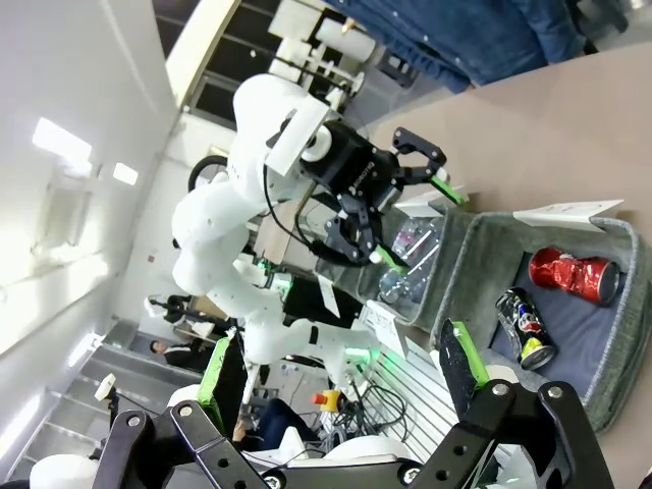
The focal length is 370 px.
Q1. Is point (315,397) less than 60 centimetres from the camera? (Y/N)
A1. N

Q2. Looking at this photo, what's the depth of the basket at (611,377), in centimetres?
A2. 28.1 centimetres

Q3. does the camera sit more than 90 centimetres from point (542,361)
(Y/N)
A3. N

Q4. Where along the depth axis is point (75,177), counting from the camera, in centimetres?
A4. 269.3 centimetres

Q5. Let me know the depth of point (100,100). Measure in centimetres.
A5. 261.3 centimetres

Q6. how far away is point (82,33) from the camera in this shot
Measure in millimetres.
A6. 1824 millimetres

